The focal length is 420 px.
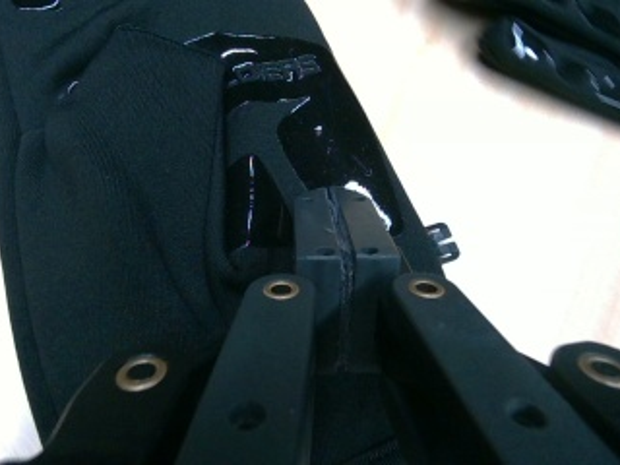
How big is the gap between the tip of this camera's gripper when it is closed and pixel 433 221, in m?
0.033

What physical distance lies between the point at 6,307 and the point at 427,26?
16.0 centimetres

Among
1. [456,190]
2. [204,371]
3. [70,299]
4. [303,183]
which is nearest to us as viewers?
[204,371]

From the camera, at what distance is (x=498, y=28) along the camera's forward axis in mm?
149

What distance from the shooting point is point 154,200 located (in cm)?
9.6

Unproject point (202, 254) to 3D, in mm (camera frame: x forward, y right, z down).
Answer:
(95, -24, 5)

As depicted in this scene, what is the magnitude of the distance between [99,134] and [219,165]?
2.9cm

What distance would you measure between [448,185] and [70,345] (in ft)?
0.363

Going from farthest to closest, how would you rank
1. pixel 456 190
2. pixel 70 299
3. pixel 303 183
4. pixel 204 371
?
pixel 456 190, pixel 303 183, pixel 70 299, pixel 204 371

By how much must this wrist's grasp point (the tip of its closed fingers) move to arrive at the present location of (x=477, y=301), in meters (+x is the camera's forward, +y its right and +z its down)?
(0.008, 0.040, 0.017)

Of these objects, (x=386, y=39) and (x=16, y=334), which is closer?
(x=16, y=334)

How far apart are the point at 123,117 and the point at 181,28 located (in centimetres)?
3.6

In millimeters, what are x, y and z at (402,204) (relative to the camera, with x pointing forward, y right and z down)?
(110, 24, -7)

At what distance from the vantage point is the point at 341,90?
121 mm

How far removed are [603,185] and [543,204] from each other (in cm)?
2.8

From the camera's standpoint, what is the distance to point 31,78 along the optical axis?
0.100m

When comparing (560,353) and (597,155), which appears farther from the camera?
(597,155)

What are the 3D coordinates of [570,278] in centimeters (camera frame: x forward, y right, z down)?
(13.0, 8.0, 1.4)

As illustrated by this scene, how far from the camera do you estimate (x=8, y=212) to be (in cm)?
9.0

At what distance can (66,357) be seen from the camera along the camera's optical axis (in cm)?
8.1

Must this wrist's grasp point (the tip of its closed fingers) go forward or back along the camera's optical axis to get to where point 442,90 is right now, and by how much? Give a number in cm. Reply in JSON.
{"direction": "forward", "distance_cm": 3.5}

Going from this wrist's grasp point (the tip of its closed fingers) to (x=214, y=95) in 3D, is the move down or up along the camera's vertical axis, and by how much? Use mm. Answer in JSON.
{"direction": "up", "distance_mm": 38}

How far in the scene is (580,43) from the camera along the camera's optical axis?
0.503 feet

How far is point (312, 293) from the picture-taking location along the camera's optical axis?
0.075 meters

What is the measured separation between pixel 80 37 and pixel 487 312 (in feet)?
0.435

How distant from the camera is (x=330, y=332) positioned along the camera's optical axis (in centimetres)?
8.4
